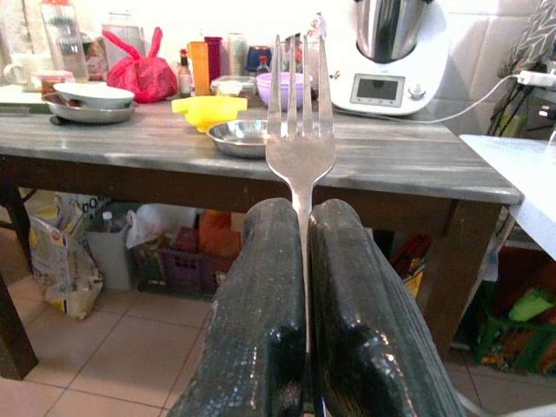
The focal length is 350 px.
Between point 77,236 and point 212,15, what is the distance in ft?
2.659

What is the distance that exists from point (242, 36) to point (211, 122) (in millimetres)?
548

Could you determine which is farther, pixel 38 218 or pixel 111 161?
pixel 38 218

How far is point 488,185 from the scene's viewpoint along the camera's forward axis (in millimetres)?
487

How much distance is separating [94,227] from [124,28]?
662 millimetres

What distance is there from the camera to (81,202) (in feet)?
3.986

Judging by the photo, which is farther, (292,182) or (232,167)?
(232,167)

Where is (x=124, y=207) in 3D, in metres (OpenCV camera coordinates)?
(-0.541, 0.015, 1.255)

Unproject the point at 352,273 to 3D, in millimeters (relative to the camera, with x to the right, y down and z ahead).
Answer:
(14, 13, 65)

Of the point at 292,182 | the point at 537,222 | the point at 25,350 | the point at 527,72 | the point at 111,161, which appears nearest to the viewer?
the point at 292,182

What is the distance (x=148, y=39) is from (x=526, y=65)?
42.25 inches

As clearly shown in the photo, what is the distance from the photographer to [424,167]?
547 millimetres

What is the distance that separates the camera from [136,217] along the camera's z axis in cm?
121.2

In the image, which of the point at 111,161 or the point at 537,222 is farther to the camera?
the point at 111,161

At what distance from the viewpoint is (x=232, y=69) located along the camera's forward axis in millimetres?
1099

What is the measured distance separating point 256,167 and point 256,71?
2.051ft

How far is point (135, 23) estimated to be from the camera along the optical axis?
1.101 metres

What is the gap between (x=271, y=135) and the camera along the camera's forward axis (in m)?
0.127

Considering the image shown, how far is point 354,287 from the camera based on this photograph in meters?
0.062

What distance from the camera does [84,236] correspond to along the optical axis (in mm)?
1177

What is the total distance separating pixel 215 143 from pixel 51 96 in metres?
0.401

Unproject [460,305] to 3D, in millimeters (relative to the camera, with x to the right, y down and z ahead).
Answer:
(306, 171, 582)

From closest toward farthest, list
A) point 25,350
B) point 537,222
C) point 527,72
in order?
point 537,222, point 527,72, point 25,350
